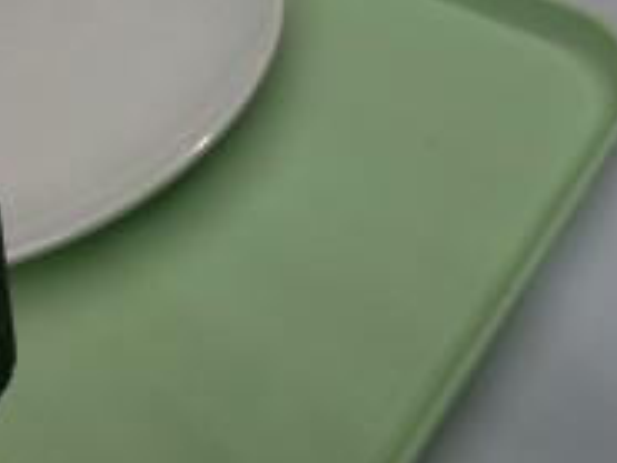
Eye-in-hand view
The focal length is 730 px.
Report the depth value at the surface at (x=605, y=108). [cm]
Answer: 21.5
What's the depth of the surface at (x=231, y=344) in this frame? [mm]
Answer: 182
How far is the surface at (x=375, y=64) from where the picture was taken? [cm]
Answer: 23.3
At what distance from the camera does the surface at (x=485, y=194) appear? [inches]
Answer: 7.9
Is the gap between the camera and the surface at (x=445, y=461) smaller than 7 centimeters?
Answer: No.
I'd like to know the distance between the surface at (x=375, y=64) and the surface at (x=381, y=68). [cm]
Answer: 0.3
